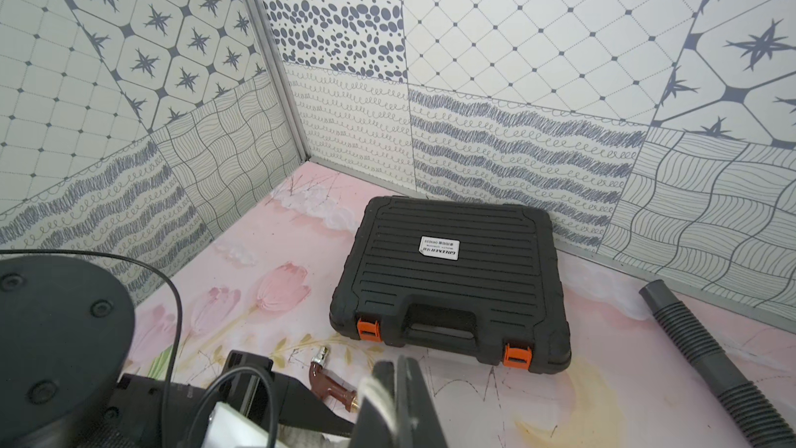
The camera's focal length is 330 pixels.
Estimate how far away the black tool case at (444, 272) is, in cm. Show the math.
True size: about 35.8 cm
Edges: (349, 255), (562, 295)
Size in pixels = sqrt((562 - 349)^2 + (295 - 255)^2) = 217 px
Distance from the camera = focal length * true size / size in pixels = 330 * 35.8 / 217 = 54.4 cm
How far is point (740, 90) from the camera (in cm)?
40.7
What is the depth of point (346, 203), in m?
0.830
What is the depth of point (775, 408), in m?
0.405
